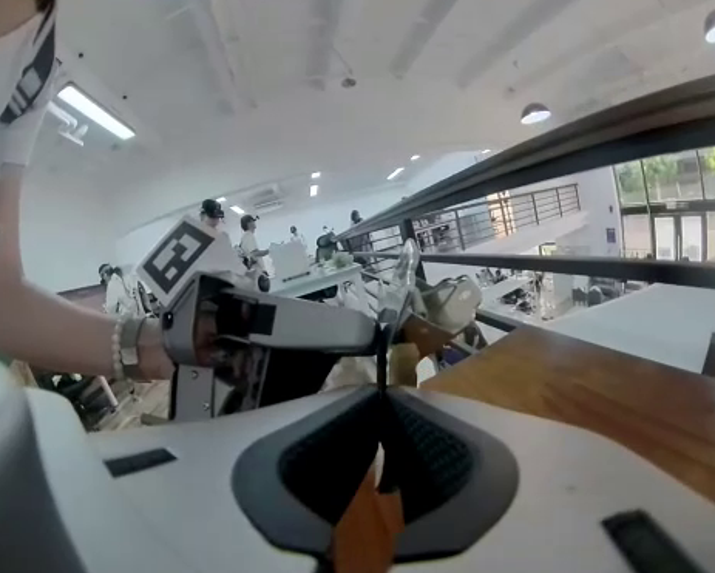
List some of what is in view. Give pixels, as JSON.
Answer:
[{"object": "narrow upright strip", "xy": [385, 320]}]

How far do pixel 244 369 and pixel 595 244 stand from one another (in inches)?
334.08

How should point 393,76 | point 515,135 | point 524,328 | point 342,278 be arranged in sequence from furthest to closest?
point 515,135
point 393,76
point 342,278
point 524,328

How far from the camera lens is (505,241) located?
15.055ft

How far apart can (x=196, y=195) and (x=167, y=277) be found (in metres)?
4.404

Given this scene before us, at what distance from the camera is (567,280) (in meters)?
5.156

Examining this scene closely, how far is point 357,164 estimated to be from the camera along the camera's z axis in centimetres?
379.1

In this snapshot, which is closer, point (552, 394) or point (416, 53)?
point (552, 394)

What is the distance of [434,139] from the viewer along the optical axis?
12.650 feet

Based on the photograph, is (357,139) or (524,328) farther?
(357,139)

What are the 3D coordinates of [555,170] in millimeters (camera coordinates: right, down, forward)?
(331, -192, 281)

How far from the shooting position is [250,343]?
0.144 meters

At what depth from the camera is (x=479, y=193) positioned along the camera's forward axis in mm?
480

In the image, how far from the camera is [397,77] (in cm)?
325.4

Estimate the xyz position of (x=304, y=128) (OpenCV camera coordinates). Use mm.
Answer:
(-936, -2634, 3395)

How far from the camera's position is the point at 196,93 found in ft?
7.621

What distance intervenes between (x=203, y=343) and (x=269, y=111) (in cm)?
440.5

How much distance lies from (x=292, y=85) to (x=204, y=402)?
4.421 metres
